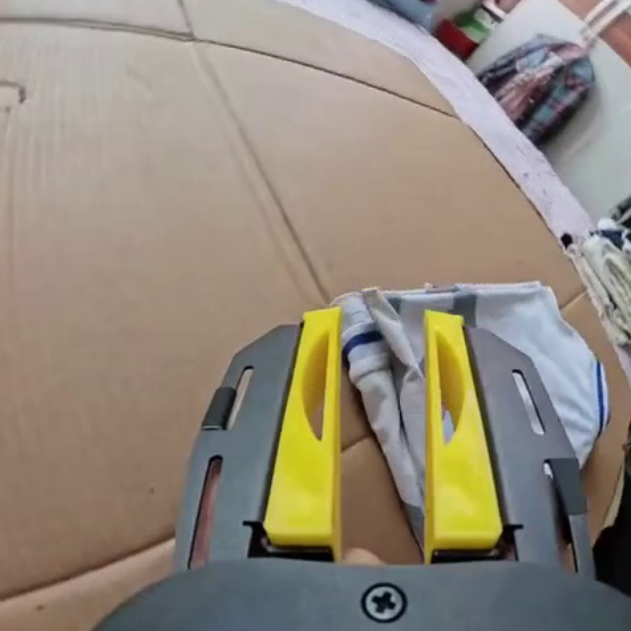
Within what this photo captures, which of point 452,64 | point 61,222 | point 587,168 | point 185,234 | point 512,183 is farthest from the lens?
point 587,168

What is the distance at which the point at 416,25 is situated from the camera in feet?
6.71

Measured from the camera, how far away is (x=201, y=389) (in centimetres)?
29.9

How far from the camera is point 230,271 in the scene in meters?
0.37

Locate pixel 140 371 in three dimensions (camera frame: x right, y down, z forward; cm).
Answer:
(-14.1, 4.3, 28.2)

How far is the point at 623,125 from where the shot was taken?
2.01 metres

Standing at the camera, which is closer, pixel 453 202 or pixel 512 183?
pixel 453 202

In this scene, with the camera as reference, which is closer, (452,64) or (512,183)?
(512,183)

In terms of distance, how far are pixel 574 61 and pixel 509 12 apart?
3.499 ft

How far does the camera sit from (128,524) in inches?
8.71

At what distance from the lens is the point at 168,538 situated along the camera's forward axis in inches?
9.00

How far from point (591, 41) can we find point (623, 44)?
0.28m

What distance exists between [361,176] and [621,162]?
9.448 feet

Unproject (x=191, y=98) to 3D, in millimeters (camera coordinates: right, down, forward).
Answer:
(-188, -309, 478)

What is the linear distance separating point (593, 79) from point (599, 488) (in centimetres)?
312.1

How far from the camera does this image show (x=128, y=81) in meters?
0.43

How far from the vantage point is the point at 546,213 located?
1241mm

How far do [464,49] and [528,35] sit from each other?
2.150 ft

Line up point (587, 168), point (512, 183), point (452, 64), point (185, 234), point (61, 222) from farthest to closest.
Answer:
1. point (587, 168)
2. point (452, 64)
3. point (512, 183)
4. point (185, 234)
5. point (61, 222)

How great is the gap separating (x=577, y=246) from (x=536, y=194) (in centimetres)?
32.5

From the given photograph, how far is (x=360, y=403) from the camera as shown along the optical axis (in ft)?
1.14

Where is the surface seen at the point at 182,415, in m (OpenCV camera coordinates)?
(-0.107, 0.077, 0.282)

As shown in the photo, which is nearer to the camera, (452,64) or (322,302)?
(322,302)
